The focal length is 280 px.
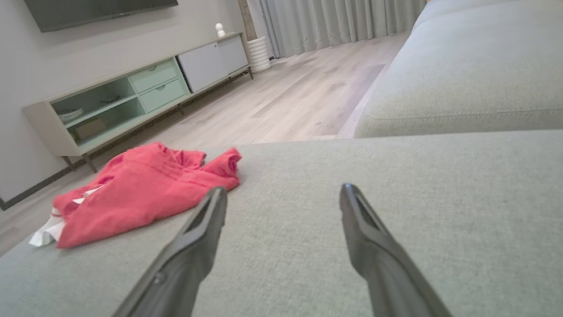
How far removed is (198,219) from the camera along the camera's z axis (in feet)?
0.301

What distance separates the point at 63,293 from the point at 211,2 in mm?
3388

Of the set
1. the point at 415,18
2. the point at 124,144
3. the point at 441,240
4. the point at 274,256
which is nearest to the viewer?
the point at 441,240

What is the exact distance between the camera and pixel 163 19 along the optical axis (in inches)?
102.03

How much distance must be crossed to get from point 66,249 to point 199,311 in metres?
0.247

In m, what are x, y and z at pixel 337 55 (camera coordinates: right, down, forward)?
(0.592, -1.082, 2.995)

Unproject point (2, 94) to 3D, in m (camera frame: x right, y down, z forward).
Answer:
(-1.711, -0.394, 1.654)

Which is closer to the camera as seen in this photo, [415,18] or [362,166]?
[362,166]

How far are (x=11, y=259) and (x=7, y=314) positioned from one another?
135 mm

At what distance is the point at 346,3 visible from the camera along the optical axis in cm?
332.1

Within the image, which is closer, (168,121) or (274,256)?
(274,256)

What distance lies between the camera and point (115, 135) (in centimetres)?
188.3

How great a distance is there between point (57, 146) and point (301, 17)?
3046mm

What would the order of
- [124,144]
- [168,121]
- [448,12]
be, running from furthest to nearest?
[168,121]
[124,144]
[448,12]

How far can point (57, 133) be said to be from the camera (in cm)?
174.0

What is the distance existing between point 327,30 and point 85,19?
8.547ft

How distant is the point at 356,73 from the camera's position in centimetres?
213.8

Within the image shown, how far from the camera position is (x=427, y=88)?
539 millimetres

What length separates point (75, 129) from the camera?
6.221 ft

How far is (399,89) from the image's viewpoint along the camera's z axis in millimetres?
582

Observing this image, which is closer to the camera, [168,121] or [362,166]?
[362,166]

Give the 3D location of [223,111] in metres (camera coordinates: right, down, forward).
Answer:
(-0.457, -0.369, 2.229)

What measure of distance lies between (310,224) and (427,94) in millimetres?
413
